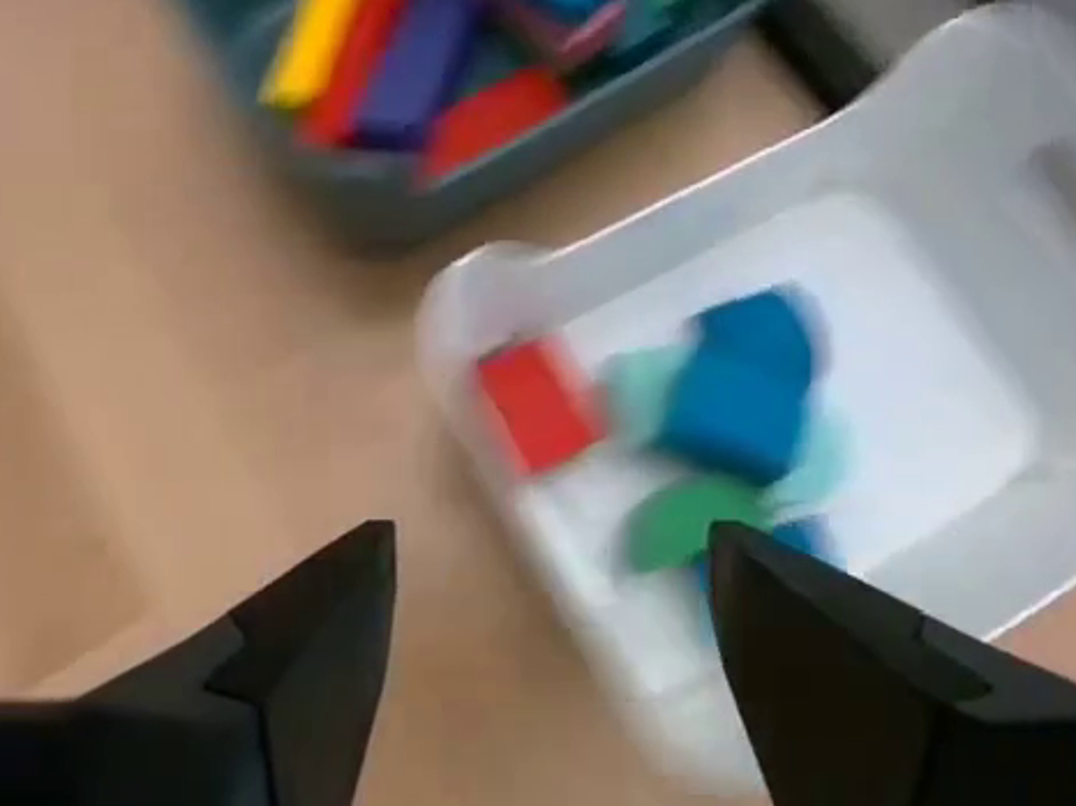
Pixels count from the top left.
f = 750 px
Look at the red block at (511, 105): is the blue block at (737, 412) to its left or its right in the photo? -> Right.
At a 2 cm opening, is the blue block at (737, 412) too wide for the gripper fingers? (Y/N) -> Y.
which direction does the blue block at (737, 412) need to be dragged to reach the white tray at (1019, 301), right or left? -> Right.
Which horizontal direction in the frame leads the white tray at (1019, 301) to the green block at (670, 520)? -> Left.
